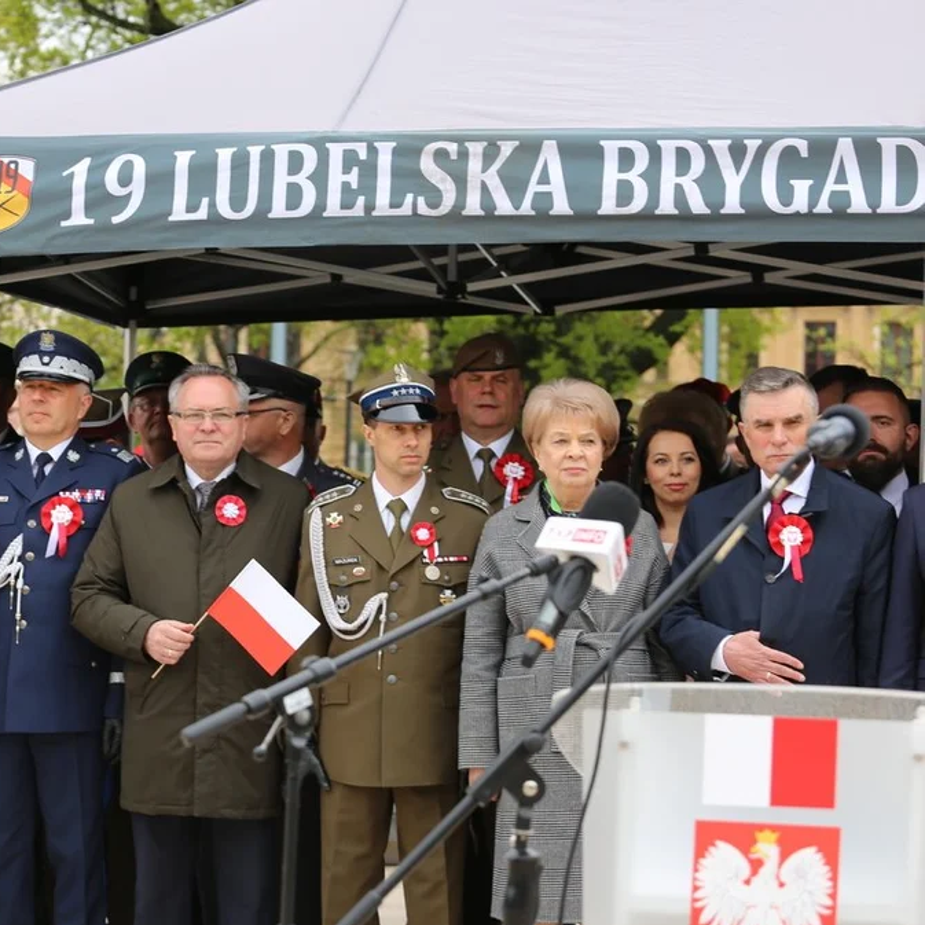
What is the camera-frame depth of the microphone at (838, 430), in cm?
647.0
